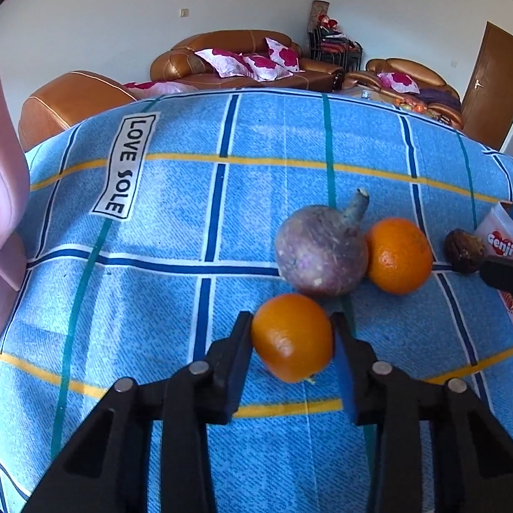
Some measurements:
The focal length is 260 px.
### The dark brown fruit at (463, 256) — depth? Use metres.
About 0.157m.

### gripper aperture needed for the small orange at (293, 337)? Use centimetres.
Around 3.3cm across.

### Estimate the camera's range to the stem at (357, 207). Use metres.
It's 0.117m away.

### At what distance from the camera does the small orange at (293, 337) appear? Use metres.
Around 0.095m.

